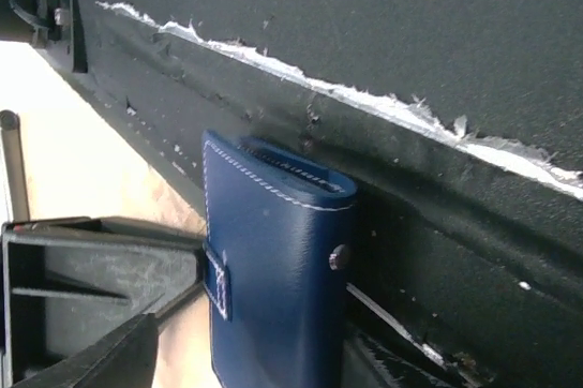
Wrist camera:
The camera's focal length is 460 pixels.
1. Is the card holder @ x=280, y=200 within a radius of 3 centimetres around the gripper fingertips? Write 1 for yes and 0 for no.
0
